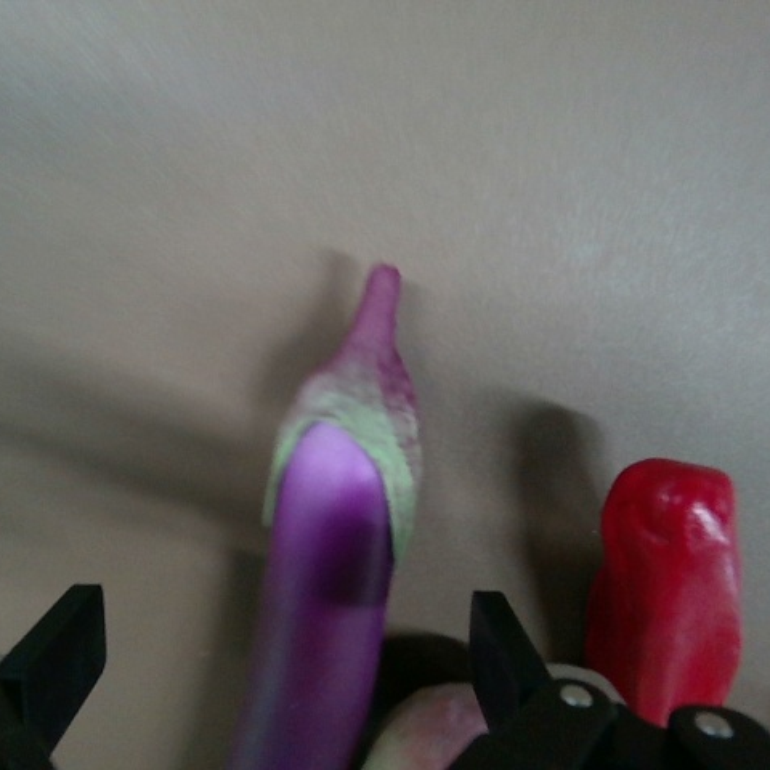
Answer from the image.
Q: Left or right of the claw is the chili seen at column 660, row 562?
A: right
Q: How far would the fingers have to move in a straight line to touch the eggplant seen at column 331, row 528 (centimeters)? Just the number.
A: 3.6
